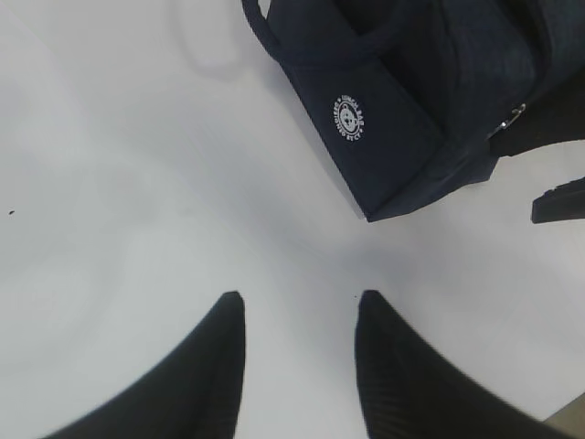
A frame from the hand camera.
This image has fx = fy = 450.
Query: what depth is the surface at column 110, row 79 at
In m, please. No need to be exact.
Result: 0.41
Query: What depth would a depth sensor at the camera report for the surface at column 581, row 230 in m? No need to be exact.
Result: 0.39
Query: When you look at this photo, can you tell me which of the two, the surface at column 25, row 343 or the surface at column 213, row 112, is positioned farther away from the camera that took it?
Result: surface at column 213, row 112
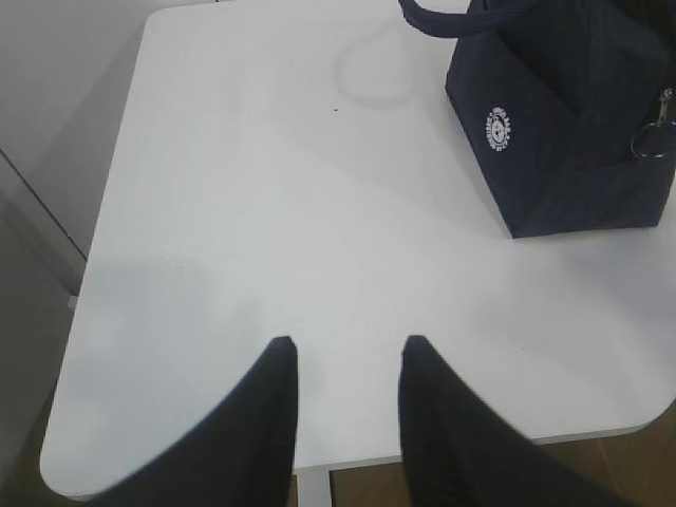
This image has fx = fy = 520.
Query: what depth is the surface at column 286, row 296 at
In m, please. No need to be exact.
Result: 0.32
Query: What depth would a depth sensor at the camera report for the surface at column 212, row 262 in m? No need to be exact.
Result: 0.34
Query: When you look at this photo, can you tell me which of the two, the surface at column 316, row 286 or the surface at column 267, row 428, is positioned farther away from the camera that took it?
Result: surface at column 316, row 286
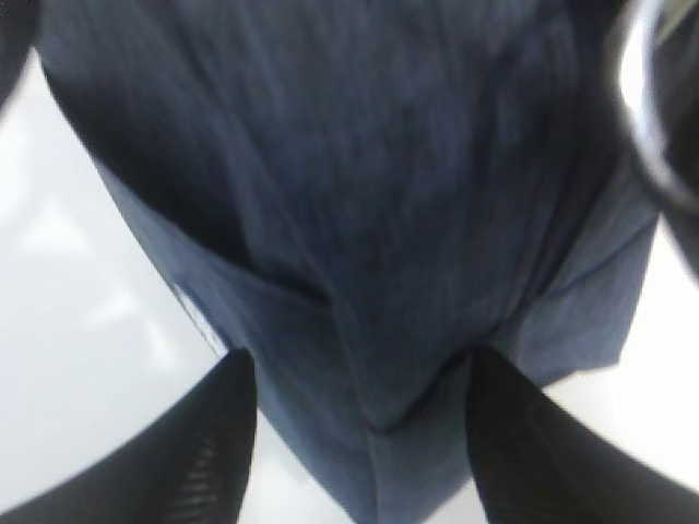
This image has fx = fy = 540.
Query: what depth is the surface at column 206, row 396 at
In m, please. No need to be exact.
Result: 0.09
Query: What depth would a depth sensor at the camera report for the surface at column 557, row 418 in m? No need to be exact.
Result: 0.09
Query: When you look at this photo, can you tell me which of the two, the surface at column 91, row 369 or the surface at column 237, row 495, is positioned farther away from the camera that took it?
Result: surface at column 91, row 369
